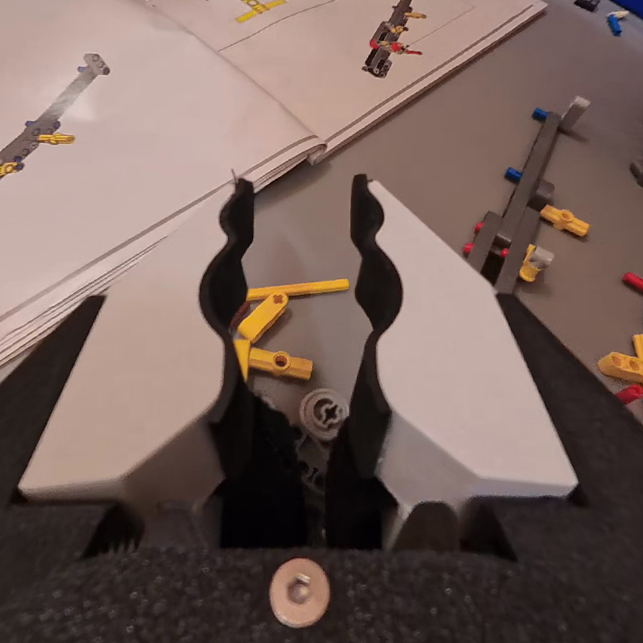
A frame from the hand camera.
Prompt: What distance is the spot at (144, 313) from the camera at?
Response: 9.0 cm.

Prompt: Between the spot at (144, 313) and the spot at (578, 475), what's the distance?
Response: 7.1 cm.

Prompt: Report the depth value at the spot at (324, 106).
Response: 26.3 cm.

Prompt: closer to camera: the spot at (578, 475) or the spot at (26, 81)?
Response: The spot at (578, 475).

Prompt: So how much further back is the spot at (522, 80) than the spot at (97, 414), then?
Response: 24.0 cm.

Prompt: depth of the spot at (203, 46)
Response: 25.1 cm.

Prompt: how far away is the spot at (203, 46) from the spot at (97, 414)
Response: 24.3 cm.

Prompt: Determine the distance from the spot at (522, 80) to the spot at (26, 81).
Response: 29.6 cm.

